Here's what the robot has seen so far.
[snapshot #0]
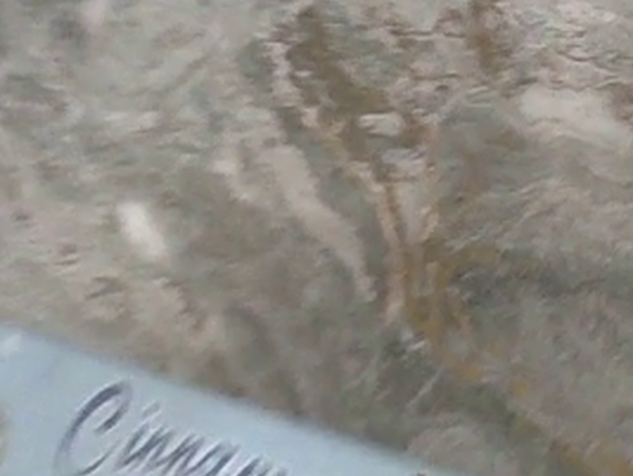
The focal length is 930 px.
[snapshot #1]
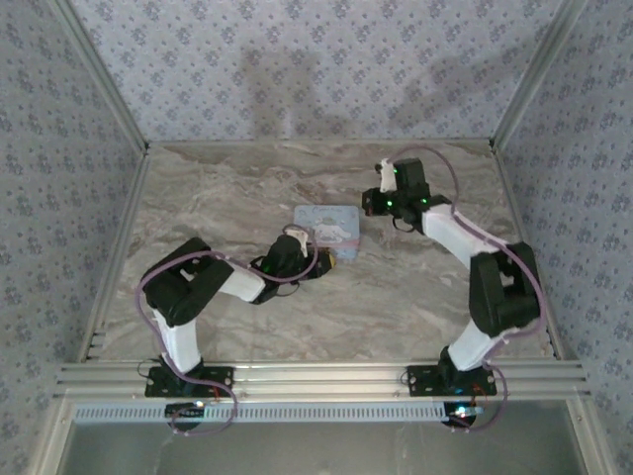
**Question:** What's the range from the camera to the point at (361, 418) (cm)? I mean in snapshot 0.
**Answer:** 26

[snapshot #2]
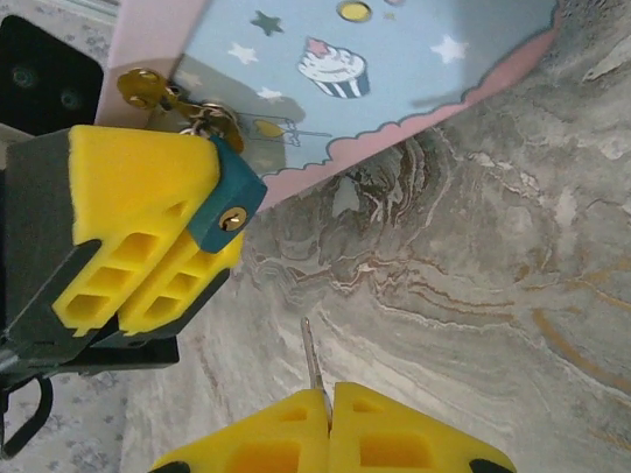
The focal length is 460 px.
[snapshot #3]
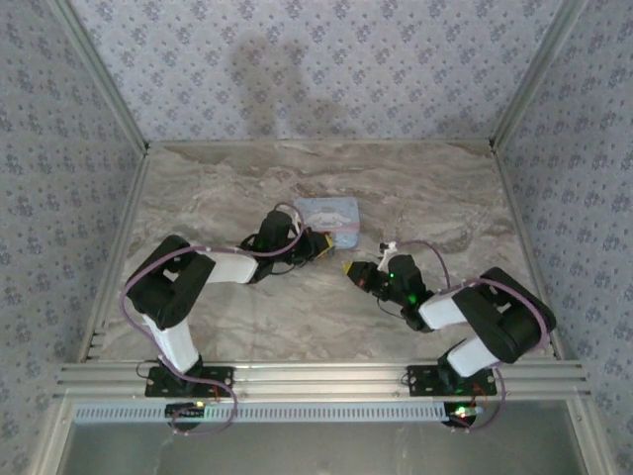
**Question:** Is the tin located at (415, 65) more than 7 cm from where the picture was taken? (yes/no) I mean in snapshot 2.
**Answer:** Yes.

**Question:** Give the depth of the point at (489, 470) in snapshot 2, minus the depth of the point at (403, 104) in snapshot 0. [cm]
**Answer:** -23

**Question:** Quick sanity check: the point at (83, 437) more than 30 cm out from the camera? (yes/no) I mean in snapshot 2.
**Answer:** Yes.

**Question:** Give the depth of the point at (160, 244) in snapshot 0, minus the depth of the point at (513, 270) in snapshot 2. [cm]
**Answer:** 21

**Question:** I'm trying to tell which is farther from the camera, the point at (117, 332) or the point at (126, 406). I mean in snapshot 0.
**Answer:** point at (117, 332)

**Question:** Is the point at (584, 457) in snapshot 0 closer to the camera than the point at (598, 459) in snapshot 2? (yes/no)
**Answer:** No.

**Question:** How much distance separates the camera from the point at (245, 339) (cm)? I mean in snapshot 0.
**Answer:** 29

